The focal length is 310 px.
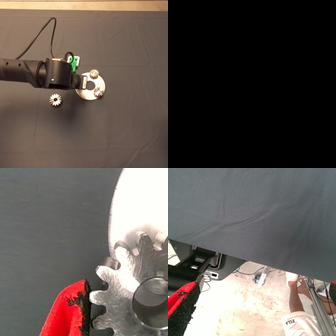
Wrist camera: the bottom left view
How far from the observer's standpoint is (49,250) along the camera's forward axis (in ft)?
0.49

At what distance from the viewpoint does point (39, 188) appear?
0.15m

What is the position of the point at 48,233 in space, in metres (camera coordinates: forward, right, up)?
(0.150, -0.017, 0.009)

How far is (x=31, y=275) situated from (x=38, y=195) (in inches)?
1.51

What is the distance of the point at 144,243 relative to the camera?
0.09 meters

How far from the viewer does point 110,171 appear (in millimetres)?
146

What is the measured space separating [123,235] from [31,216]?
45mm

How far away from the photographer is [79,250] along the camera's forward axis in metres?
0.15

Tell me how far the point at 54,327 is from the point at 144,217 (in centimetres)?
7.8

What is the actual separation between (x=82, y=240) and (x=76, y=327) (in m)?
0.07

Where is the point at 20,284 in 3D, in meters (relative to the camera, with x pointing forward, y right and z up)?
(0.153, -0.030, -0.015)

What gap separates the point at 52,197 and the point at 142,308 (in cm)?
7.8

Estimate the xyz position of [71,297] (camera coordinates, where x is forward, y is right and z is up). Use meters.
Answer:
(0.089, -0.003, -0.012)

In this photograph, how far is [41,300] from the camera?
15.4 centimetres

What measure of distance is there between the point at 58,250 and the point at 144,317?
0.07 metres

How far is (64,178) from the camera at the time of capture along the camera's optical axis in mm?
147

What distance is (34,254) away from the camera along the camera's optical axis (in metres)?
0.15

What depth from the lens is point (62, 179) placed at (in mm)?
147
